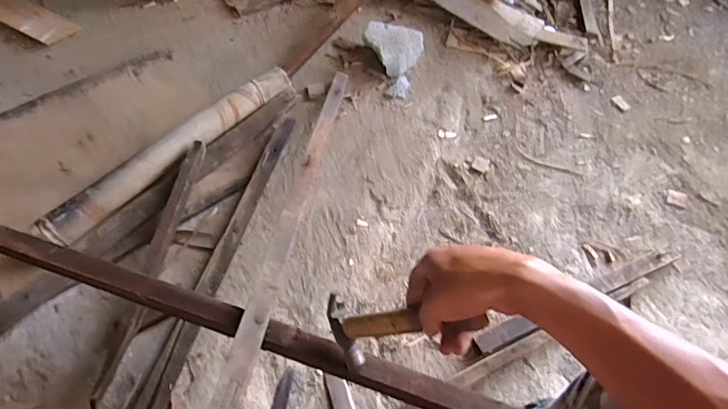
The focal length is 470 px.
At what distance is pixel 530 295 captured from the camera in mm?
350

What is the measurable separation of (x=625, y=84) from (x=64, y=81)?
1.32 m

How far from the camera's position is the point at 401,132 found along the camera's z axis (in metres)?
1.00

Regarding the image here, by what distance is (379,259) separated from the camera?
34.23 inches

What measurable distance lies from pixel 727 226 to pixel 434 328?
2.877 ft

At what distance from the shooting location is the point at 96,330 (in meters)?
0.75

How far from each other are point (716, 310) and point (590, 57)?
0.64 metres

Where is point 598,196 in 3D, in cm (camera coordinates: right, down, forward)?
(48.3, -1.9, 98.5)

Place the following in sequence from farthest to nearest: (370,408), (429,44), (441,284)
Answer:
(429,44), (370,408), (441,284)

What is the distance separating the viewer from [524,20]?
3.804 feet

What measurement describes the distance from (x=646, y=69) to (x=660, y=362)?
1.10 meters

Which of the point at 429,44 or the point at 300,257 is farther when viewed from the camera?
the point at 429,44

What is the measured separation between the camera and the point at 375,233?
2.890 feet

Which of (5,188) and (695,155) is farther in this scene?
(695,155)

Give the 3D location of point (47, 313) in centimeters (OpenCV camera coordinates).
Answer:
(-52.1, 17.7, 76.1)

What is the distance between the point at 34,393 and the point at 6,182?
15.84 inches

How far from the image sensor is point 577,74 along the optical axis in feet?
3.80

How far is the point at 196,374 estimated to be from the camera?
0.73 m

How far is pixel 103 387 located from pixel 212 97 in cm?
62.3

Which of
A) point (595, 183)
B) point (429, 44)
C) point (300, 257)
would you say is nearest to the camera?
point (300, 257)

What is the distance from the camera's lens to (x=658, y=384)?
1.029ft

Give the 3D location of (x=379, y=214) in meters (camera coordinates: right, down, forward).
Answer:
(0.028, 0.017, 0.896)

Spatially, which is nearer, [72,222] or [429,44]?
[72,222]
